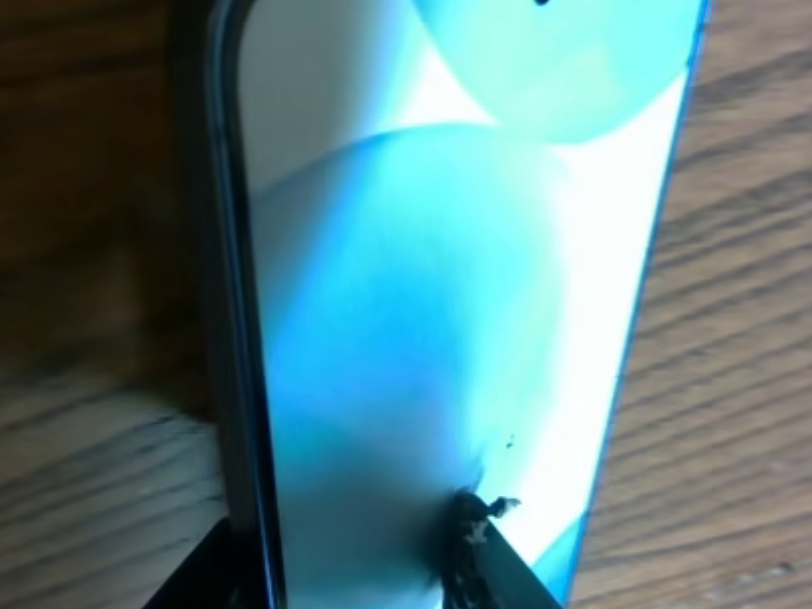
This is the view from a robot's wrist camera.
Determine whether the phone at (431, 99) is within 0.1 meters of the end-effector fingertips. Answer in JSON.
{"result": true}
